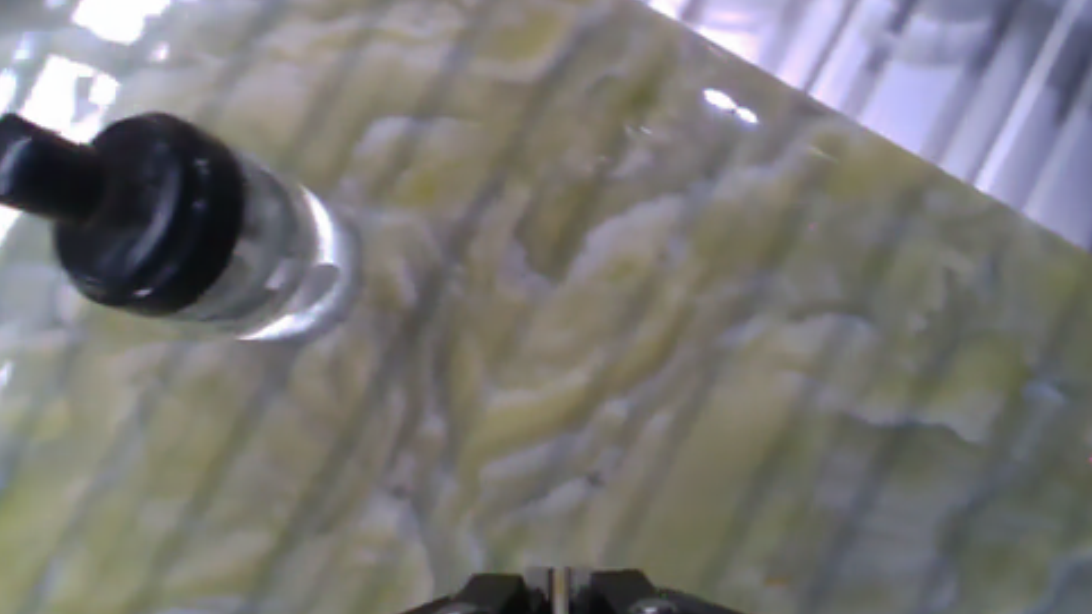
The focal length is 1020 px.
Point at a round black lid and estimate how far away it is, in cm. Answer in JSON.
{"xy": [139, 195], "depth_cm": 31.0}
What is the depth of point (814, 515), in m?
0.43
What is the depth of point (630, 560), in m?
0.42
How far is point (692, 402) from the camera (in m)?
0.43
